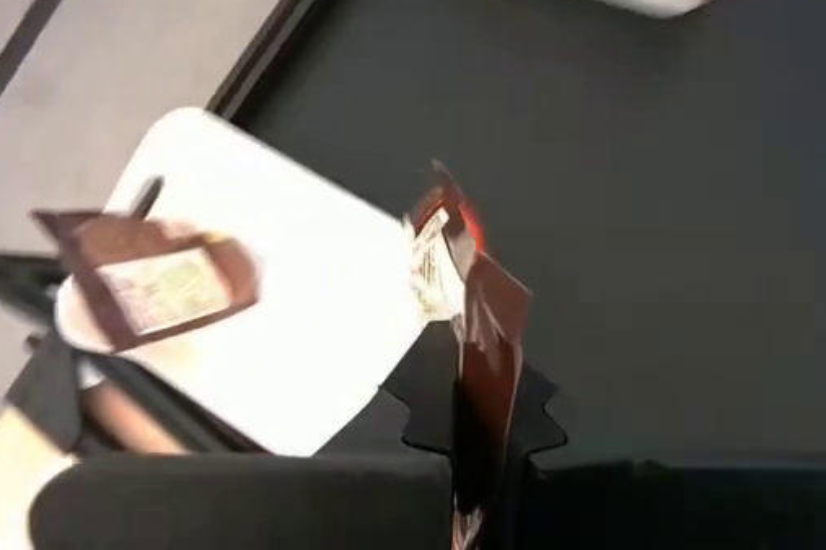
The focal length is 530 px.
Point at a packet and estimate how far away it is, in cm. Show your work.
Pixel: (166, 280)
Endpoints: (75, 280), (257, 285)
Size in the image = √((257 − 75)² + (285 − 280)²) = 182 px
Real size ≈ 9.8 cm
Distance from the camera = focal length × real size ÷ size in the image = 530 × 9.8 ÷ 182 = 28.5 cm
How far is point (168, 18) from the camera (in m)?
1.239
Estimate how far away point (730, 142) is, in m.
0.299
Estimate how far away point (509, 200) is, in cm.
31.9
